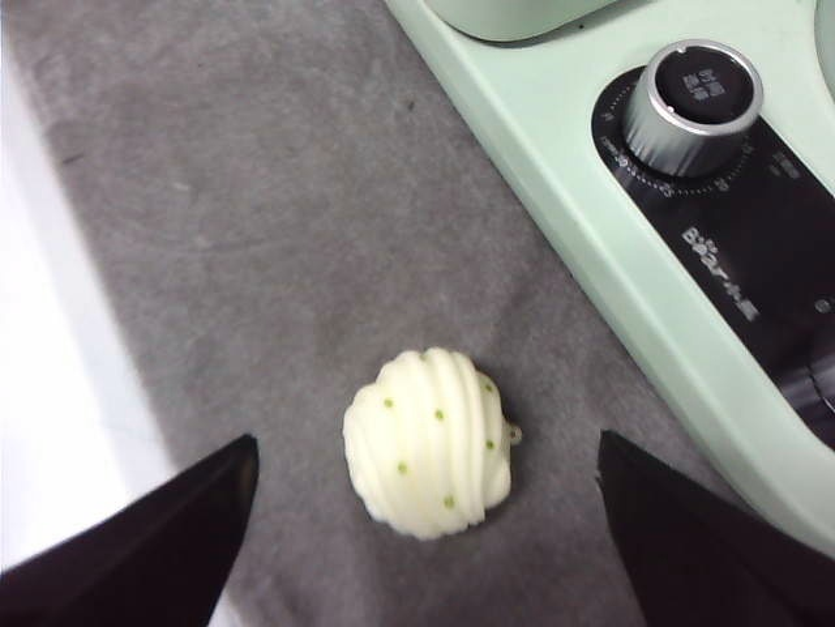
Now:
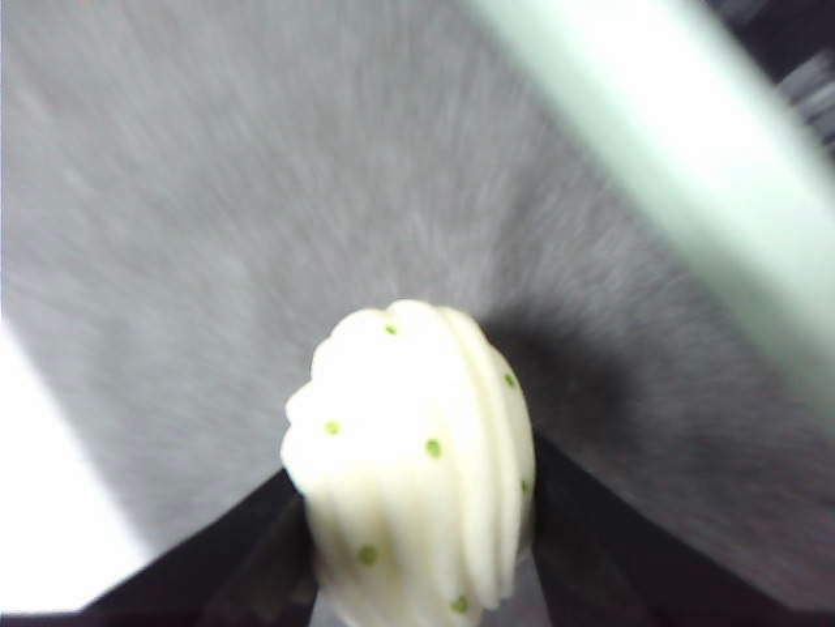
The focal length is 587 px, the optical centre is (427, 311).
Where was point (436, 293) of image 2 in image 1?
[451, 346]
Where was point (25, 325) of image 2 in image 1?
[141, 339]
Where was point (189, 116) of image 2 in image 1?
[291, 211]
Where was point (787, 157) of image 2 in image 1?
[679, 275]
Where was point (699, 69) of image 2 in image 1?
[632, 221]
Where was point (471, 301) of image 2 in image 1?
[475, 360]
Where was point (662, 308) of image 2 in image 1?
[609, 382]
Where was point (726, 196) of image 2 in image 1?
[643, 293]
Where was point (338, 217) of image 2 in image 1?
[387, 291]
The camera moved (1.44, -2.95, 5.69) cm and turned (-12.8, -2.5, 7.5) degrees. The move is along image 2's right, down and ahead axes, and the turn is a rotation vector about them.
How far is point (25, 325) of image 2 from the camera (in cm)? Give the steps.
Match in image 1: (141, 339)
Lens distortion: small
With the camera's turn undone = (141, 339) rotated by (12.8, 2.5, -7.5) degrees = (168, 243)
Disparity in x = 168 - 25 = 143 px
Pixels from centre = 168 - 427 = -259 px
Depth = (focal length * move right - pixels from centre * move ahead) / disparity = (587 * 1.44 - (-259) * 5.69) / 143 = (845.28 - (-1473.71)) / 143 = 2318.99 / 143 = 16.2 cm
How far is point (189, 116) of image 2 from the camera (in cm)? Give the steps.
Match in image 1: (291, 211)
Lens distortion: small
With the camera's turn undone = (291, 211) rotated by (12.8, 2.5, -7.5) degrees = (289, 89)
Disparity in x = 289 - 189 = 100 px
Pixels from centre = 289 - 427 = -138 px
Depth = (focal length * move right - pixels from centre * move ahead) / disparity = (587 * 1.44 - (-138) * 5.69) / 100 = (845.28 - (-785.22)) / 100 = 1630.5 / 100 = 16.3 cm
